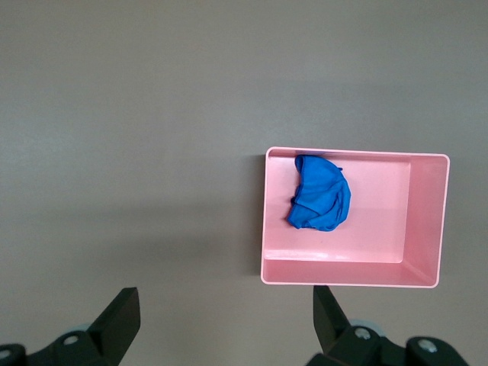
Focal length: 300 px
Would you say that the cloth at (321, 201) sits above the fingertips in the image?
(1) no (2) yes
(2)
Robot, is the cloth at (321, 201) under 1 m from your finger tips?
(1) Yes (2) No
(1)
